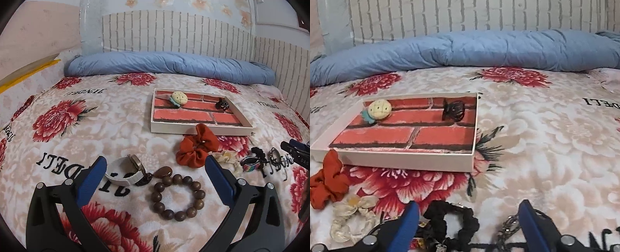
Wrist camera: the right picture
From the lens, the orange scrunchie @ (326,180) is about 8in away.
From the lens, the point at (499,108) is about 18in away.
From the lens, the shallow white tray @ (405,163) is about 11in away.
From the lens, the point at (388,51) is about 33in away.
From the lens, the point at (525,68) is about 31in away.
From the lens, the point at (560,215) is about 8in away.
